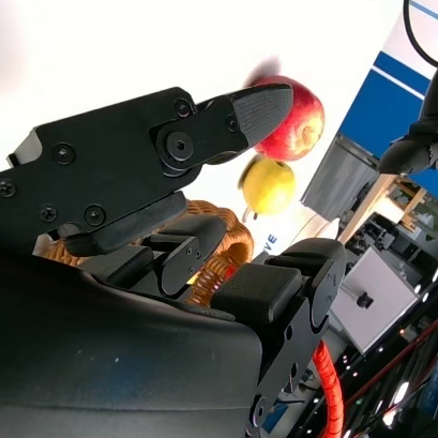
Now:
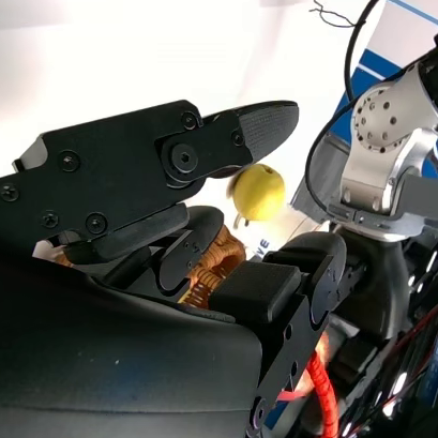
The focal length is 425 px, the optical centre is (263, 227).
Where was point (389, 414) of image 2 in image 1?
[389, 424]
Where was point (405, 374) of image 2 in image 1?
[407, 383]
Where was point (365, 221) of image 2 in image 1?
moved
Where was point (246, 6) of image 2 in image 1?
out of view
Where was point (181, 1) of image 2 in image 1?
out of view
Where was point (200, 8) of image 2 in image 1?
out of view
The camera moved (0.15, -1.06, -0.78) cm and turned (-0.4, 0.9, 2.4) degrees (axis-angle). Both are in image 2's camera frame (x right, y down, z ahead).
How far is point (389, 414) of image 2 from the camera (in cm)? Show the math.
In image 1: (389, 424)
Lens distortion: small
Corrected for the turn = (389, 424) rotated by (0.4, -0.9, -2.4) degrees = (389, 414)
Shift in x = 389 - 389 = 0 px, too small to triangulate
Estimated depth ≈ 527.1 cm
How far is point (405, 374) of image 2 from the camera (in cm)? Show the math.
In image 1: (407, 383)
Lens distortion: small
Corrected for the turn = (407, 383) rotated by (0.4, -0.9, -2.4) degrees = (406, 373)
Shift in x = 406 - 405 = 1 px, too small to triangulate
Estimated depth ≈ 531.3 cm
